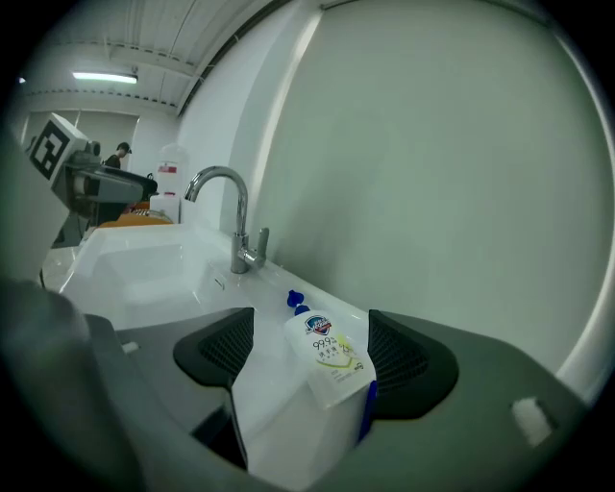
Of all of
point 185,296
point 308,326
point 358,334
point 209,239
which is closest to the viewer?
point 308,326

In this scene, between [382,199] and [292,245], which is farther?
[292,245]

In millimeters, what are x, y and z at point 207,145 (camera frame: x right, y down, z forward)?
(-573, -545, 632)

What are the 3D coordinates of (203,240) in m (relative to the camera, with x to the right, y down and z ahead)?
(-0.415, -0.004, 0.500)

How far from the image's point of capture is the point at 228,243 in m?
0.443

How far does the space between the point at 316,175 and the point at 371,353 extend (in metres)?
0.460

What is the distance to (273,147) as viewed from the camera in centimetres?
54.4

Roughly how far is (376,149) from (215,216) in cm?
62.8

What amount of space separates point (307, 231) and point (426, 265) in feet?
1.151

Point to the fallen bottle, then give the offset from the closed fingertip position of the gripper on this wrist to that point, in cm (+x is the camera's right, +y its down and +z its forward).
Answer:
(331, 356), offset (3.6, 9.3, 4.9)

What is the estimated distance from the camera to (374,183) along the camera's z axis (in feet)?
1.124

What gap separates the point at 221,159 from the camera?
506 millimetres

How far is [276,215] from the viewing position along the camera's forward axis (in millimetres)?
549

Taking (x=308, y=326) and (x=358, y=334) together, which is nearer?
(x=308, y=326)

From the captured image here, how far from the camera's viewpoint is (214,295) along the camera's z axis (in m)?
0.331

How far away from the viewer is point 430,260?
0.915 feet

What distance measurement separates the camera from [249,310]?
0.276 ft

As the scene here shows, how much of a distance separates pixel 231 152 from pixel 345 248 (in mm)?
541
